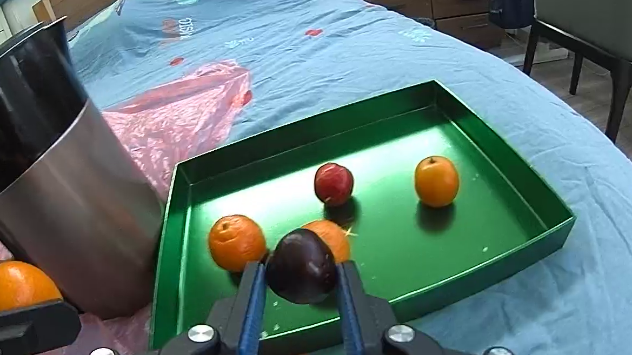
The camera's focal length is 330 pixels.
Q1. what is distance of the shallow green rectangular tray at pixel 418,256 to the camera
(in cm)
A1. I'd estimate 22.1 cm.

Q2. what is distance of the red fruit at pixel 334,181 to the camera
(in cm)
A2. I'd estimate 26.1 cm.

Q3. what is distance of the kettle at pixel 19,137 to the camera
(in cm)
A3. I'd estimate 15.3 cm.

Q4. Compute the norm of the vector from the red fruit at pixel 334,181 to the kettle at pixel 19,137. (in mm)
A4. I get 233 mm.

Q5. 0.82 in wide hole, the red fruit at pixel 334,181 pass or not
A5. No

